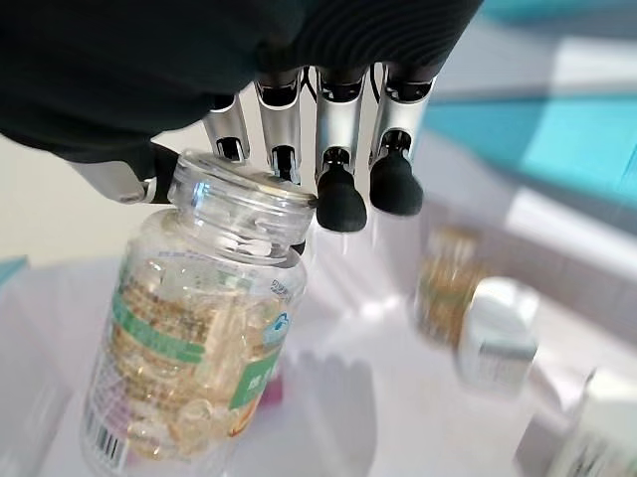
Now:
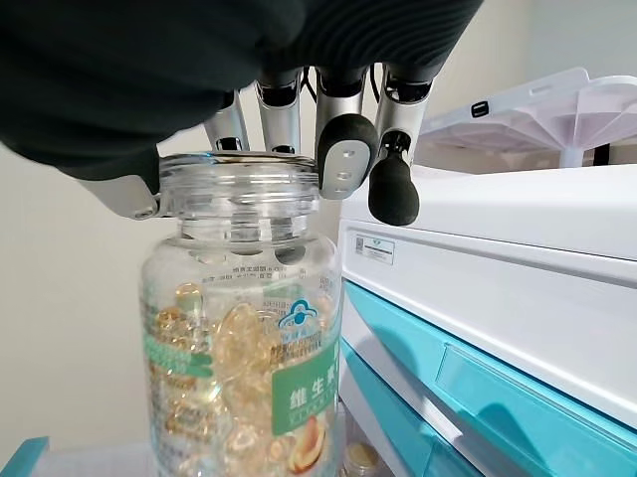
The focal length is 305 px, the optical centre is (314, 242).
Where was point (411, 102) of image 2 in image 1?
on the gripper
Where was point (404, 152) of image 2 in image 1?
on the gripper
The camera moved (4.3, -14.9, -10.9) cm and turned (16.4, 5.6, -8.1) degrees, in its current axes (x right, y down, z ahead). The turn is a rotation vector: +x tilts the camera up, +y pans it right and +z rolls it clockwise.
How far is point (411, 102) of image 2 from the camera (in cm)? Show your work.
Match in image 1: it moves with the camera, so can't triangulate
Depth ≈ 8.8 cm
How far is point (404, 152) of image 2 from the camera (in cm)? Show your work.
Match in image 1: it moves with the camera, so can't triangulate
Depth ≈ 9.9 cm
